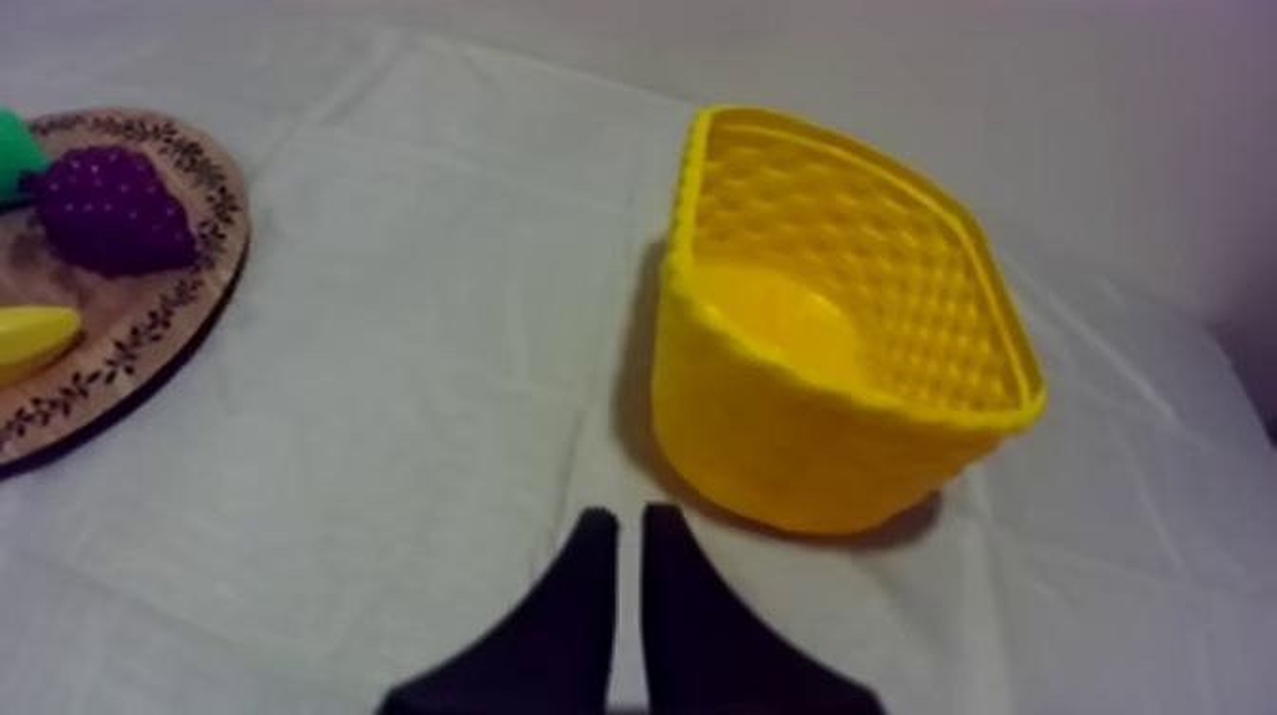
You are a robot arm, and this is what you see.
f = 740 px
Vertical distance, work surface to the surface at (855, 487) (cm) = 5.2
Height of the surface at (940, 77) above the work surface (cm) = 10.6
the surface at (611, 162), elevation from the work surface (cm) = 0.0
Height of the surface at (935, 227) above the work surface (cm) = 8.4
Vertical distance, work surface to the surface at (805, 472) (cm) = 5.4
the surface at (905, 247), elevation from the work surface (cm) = 6.2
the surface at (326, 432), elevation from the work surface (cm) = 0.0
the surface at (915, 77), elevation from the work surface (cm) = 9.6
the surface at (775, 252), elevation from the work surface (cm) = 2.0
